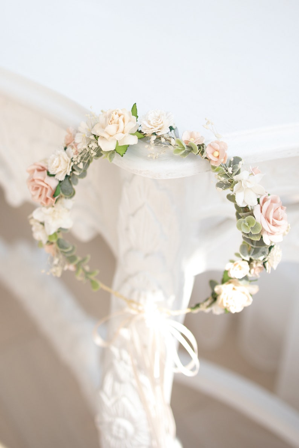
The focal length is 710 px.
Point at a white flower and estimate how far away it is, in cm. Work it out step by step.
Pixel: (116, 129)
Edge pixels: (97, 140), (135, 119)
Span in the image = sqrt((135 - 97)^2 + (140 - 119)^2) = 43 px
Actual span ≈ 3.5 cm
Depth = focal length * actual span / span in the image = 710 * 3.5 / 43 = 57.8 cm
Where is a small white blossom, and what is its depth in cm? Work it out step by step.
Pixel: (55, 216)
Edge pixels: (39, 221), (70, 210)
Span in the image = sqrt((70 - 39)^2 + (221 - 210)^2) = 33 px
Actual span ≈ 3.0 cm
Depth = focal length * actual span / span in the image = 710 * 3.0 / 33 = 64.5 cm
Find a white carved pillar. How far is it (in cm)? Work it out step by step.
Pixel: (144, 283)
Edge pixels: (128, 444), (158, 180)
Span in the image = sqrt((158 - 128)^2 + (444 - 180)^2) = 266 px
Actual span ≈ 27.5 cm
Depth = focal length * actual span / span in the image = 710 * 27.5 / 266 = 73.4 cm
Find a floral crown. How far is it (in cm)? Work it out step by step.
Pixel: (160, 139)
Edge pixels: (32, 164), (282, 236)
Span in the image = sqrt((282 - 32)^2 + (236 - 164)^2) = 260 px
Actual span ≈ 22.0 cm
Depth = focal length * actual span / span in the image = 710 * 22.0 / 260 = 60.1 cm
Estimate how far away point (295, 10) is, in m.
0.69
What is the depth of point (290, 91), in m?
0.59
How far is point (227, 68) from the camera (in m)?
0.62
